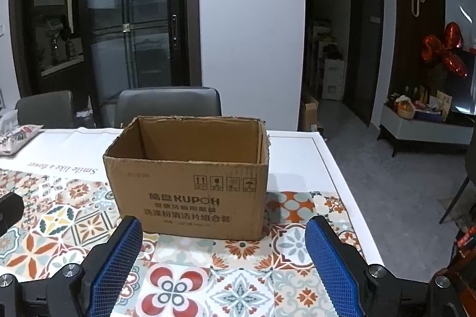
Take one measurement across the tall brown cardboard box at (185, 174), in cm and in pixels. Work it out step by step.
Real size ~ 20.1 cm
Edges: (183, 235), (187, 117)
Apparent size = sqrt((187 - 183)**2 + (235 - 117)**2) = 118 px
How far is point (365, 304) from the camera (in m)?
0.063
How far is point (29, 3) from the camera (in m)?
1.374
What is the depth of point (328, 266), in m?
0.092
